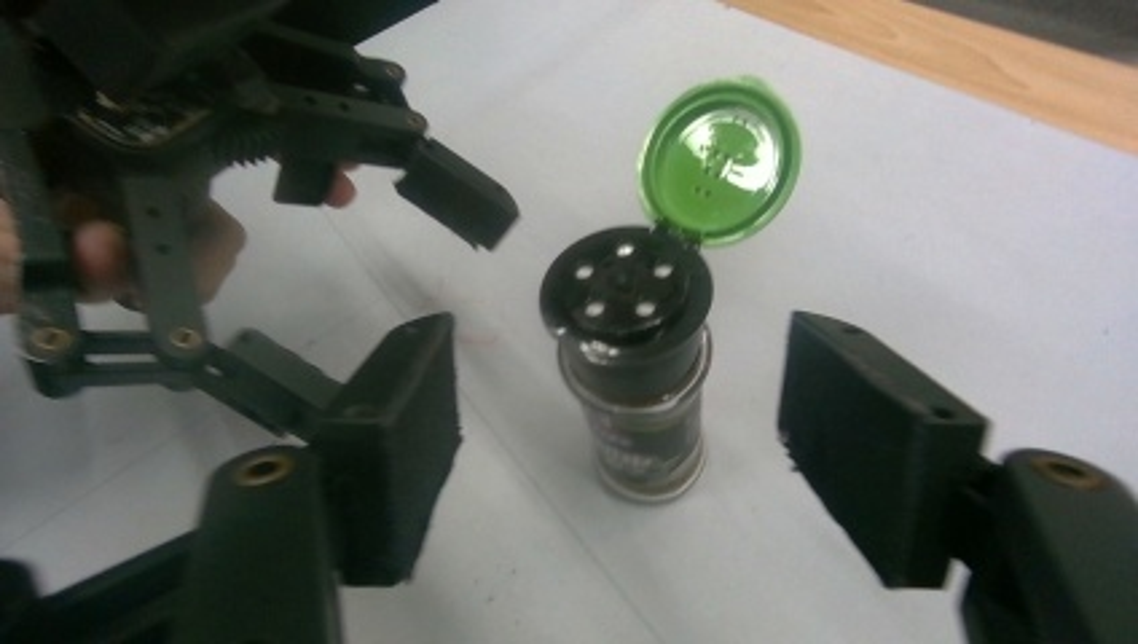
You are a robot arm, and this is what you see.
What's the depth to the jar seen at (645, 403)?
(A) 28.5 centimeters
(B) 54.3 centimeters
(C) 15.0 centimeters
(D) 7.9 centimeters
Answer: (C) 15.0 centimeters
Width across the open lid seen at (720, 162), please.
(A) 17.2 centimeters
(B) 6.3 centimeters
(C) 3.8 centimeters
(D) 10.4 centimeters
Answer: (C) 3.8 centimeters
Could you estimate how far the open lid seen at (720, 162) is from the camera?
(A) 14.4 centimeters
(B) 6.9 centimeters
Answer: (A) 14.4 centimeters
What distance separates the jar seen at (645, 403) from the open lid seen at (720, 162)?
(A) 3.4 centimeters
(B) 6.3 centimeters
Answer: (B) 6.3 centimeters
